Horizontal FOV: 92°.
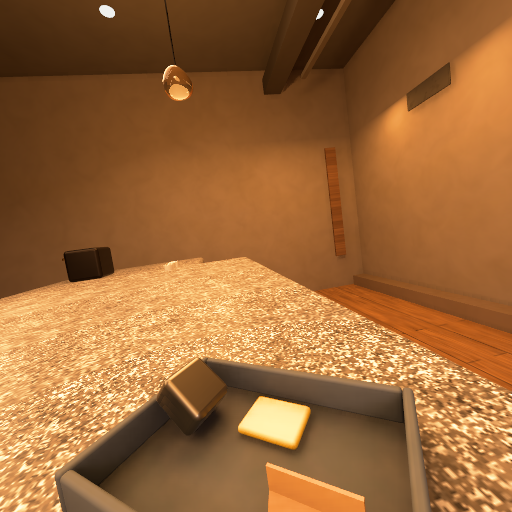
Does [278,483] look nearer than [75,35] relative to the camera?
Yes

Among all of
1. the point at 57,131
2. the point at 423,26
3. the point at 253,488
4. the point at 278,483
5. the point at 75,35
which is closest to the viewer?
the point at 278,483

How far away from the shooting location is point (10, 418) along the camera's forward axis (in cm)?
29.4

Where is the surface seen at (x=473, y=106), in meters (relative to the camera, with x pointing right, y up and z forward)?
(2.224, 1.529, 2.530)

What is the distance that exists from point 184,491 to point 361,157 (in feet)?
16.475

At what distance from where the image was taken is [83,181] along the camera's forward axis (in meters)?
3.909

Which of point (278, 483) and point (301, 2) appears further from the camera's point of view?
point (301, 2)

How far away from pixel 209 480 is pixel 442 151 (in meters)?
3.805

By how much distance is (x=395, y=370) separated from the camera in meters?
0.285

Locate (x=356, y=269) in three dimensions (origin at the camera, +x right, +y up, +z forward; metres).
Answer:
(1.968, -0.264, 4.844)

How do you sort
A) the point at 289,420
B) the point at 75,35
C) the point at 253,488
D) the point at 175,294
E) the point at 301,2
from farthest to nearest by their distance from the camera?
the point at 75,35
the point at 301,2
the point at 175,294
the point at 289,420
the point at 253,488

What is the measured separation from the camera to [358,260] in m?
4.839

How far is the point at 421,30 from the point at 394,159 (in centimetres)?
145.0

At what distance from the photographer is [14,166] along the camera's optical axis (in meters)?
3.734

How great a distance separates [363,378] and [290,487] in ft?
0.613

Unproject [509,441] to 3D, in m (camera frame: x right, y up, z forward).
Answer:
(0.188, -0.137, 0.183)

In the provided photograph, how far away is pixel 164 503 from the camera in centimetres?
16.7

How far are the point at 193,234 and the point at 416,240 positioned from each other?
342.9 centimetres

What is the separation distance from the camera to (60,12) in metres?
2.803

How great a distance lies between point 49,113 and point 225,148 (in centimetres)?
268.6

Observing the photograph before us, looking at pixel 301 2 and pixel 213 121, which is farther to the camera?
pixel 213 121

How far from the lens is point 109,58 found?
356.0 cm

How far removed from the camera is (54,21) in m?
2.899
